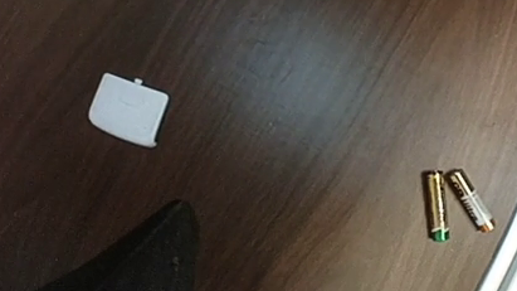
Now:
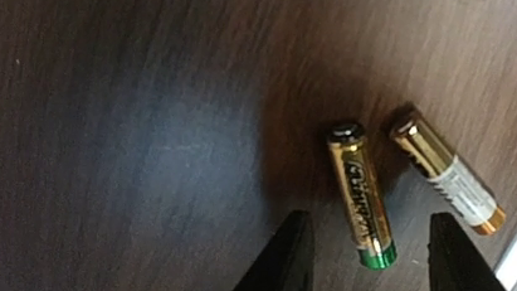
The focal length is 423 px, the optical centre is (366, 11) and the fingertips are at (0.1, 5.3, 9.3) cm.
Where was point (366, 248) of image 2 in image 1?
[439, 229]
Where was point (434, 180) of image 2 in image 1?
[464, 198]
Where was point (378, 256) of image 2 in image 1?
[441, 233]
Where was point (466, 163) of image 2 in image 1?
[478, 193]
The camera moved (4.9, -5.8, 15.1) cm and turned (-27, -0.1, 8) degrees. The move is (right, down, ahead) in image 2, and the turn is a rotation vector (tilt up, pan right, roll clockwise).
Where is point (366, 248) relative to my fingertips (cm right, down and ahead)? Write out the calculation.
Same point in image 1: (439, 229)
Lens distortion: large, but it mostly cancels out here
Corrected for the turn = (439, 229) rotated by (27, 0.1, -8) degrees = (445, 3)
Parallax in y = 3 - 248 = -245 px
Pixels from centre = 3 - 11 = -8 px
Depth = (focal length * move down - pixels from centre * move ahead) / parallax = (423 * (-5.8) - (-8) * 15.1) / (-245) = (-2453.4 - (-120.8)) / (-245) = -2332.6 / (-245) = 9.5 cm
Right of the camera: about 0.0 cm
Down from the camera: about 5.9 cm
Offset = (right, down, depth) - fingertips = (0.0, 5.9, 9.5) - (0.1, 5.3, 9.3) = (-0.1, 0.6, 0.2) cm
Is that point where the fingertips would close? yes
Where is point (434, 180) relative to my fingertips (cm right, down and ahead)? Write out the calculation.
Same point in image 1: (464, 198)
Lens distortion: too large to triangulate
Depth by eye: about 10.3 cm
Right of the camera: about 1.8 cm
Down from the camera: about 4.4 cm
Offset = (right, down, depth) - fingertips = (1.8, 4.4, 10.3) - (0.1, 5.3, 9.3) = (1.7, -0.9, 1.0) cm
Is that point where the fingertips would close? maybe
